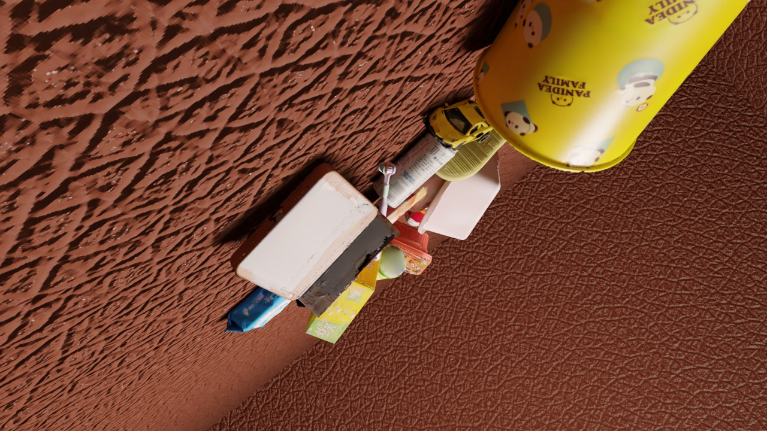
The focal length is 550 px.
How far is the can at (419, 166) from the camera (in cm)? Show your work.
Opposite edges: (378, 195), (438, 140)
True span: about 13.6 cm
Apparent span = sqrt((438 - 378)^2 + (195 - 140)^2) = 81 px
Distance = focal length * true span / apparent span = 550 * 13.6 / 81 = 92.3 cm
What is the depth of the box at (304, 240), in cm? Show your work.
Opposite edges: (358, 190), (263, 289)
True span: about 19.4 cm
Apparent span = sqrt((358 - 263)^2 + (289 - 190)^2) = 137 px
Distance = focal length * true span / apparent span = 550 * 19.4 / 137 = 77.9 cm
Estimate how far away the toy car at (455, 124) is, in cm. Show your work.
Opposite edges: (432, 134), (478, 106)
True span: about 8.2 cm
Apparent span = sqrt((478 - 432)^2 + (134 - 106)^2) = 54 px
Distance = focal length * true span / apparent span = 550 * 8.2 / 54 = 83.5 cm
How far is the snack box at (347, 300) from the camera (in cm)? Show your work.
Opposite edges: (380, 254), (316, 337)
True span: about 21.4 cm
Apparent span = sqrt((380 - 316)^2 + (337 - 254)^2) = 105 px
Distance = focal length * true span / apparent span = 550 * 21.4 / 105 = 112.1 cm
